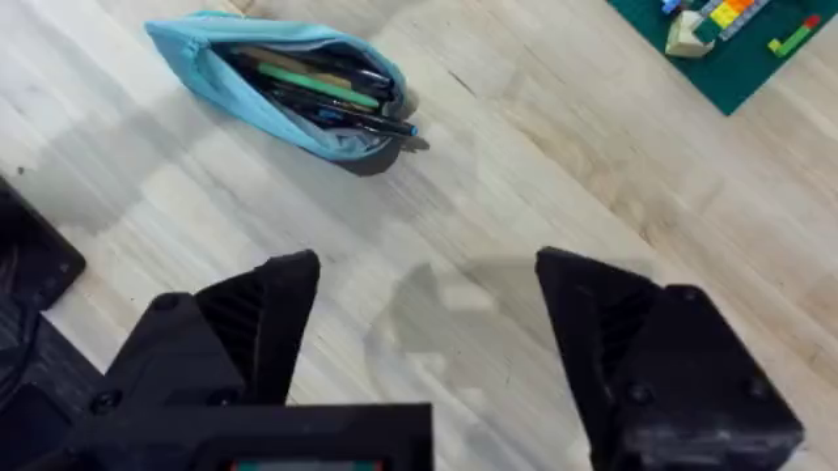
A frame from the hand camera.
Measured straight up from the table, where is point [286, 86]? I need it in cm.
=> 3.4 cm
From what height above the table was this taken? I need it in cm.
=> 45.5 cm
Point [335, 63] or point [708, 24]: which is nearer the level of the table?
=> point [335, 63]
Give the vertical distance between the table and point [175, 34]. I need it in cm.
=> 9.3 cm
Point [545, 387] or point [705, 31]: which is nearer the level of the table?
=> point [545, 387]
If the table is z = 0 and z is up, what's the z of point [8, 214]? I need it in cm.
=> 1.8 cm
